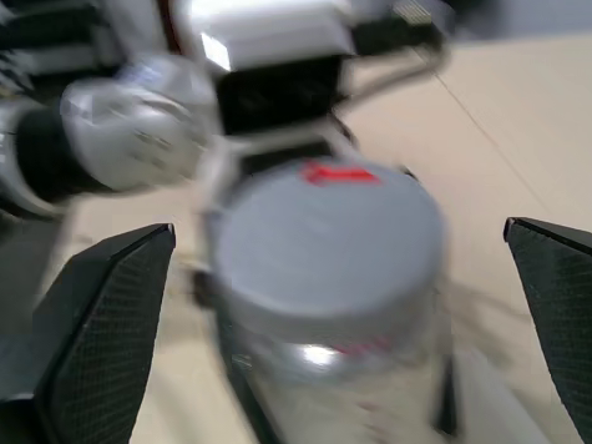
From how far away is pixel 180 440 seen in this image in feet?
0.886

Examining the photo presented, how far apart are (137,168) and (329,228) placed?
0.633 ft

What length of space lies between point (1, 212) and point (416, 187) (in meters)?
0.253

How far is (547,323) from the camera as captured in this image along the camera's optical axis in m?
0.088

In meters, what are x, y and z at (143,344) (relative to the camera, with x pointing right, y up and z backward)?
(-0.026, -0.021, -0.086)

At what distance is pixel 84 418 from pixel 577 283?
0.075 m

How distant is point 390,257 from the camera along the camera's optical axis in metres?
0.091

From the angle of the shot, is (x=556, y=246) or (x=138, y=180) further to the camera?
(x=138, y=180)

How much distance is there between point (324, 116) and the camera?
16.9 centimetres

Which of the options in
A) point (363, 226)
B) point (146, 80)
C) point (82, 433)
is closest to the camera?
point (82, 433)

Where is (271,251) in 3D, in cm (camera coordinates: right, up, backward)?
(-0.5, -0.5, -9.2)

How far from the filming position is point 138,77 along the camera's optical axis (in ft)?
0.821

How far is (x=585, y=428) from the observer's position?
0.078 m

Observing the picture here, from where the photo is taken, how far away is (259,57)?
0.129 meters

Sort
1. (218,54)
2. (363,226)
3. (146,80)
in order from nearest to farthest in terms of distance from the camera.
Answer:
(363,226) < (218,54) < (146,80)

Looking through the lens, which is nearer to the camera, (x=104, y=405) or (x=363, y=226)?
(x=104, y=405)

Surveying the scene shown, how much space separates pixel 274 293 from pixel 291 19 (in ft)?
0.271

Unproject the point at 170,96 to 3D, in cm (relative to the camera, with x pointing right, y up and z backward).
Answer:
(-6.3, 6.3, -24.4)

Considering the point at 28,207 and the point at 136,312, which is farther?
the point at 28,207

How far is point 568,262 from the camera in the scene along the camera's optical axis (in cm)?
8.1

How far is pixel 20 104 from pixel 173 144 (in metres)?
0.093

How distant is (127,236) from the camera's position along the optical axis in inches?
3.64
